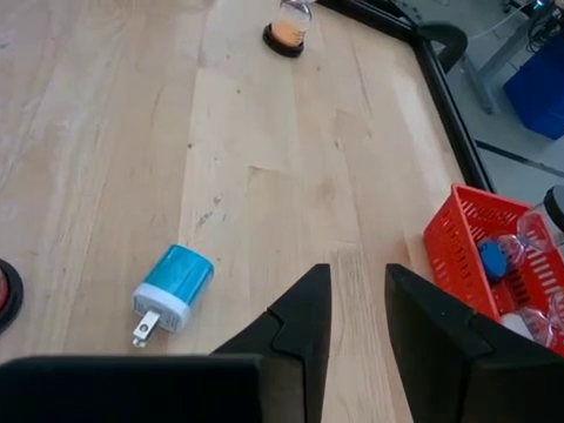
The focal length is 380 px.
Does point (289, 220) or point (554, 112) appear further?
point (554, 112)

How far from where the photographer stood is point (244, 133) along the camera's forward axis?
12.61 inches

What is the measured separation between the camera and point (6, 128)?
244mm

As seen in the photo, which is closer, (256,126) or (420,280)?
(420,280)

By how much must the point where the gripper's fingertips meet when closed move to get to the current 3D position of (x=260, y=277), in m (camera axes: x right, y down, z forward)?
(-0.035, 0.025, 0.146)

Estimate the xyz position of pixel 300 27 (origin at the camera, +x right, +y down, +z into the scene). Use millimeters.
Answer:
(20, -191, 395)

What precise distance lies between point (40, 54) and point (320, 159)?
0.22 metres

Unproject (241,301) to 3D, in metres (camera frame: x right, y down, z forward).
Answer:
(-0.025, 0.056, 0.240)

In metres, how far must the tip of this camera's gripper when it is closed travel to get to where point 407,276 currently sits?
0.02

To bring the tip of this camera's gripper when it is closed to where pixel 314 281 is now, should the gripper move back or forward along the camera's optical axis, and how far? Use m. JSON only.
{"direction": "back", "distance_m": 0.018}

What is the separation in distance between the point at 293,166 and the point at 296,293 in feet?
0.80

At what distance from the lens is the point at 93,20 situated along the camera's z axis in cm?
32.3

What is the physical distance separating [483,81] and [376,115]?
269.4 centimetres

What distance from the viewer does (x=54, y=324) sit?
19.7cm

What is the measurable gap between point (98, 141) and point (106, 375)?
0.26 metres

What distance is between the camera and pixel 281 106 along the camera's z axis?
35.8cm

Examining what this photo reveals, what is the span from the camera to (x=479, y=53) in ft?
9.51

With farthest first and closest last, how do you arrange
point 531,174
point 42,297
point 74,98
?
point 531,174 > point 74,98 > point 42,297

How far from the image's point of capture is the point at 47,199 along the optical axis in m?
0.23

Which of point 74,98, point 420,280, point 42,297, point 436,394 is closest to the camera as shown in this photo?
point 436,394

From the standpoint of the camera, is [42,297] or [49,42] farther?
[49,42]

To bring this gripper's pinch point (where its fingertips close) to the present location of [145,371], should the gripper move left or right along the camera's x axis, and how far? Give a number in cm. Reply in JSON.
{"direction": "left", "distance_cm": 3.4}

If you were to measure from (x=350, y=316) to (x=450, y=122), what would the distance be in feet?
1.04

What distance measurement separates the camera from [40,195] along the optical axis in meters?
0.23

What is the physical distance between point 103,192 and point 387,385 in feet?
0.72

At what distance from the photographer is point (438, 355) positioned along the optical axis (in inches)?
2.58

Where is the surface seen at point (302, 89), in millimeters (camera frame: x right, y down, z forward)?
(22, -123, 386)
